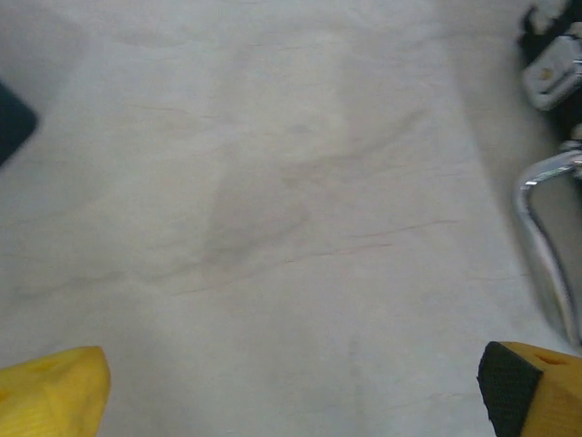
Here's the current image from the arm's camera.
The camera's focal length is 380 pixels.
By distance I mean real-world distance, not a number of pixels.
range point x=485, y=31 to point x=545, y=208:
12.6 centimetres
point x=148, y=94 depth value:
22.6 centimetres
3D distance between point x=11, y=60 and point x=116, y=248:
14.4 centimetres
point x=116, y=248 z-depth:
19.7 centimetres
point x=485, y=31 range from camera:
24.7 centimetres
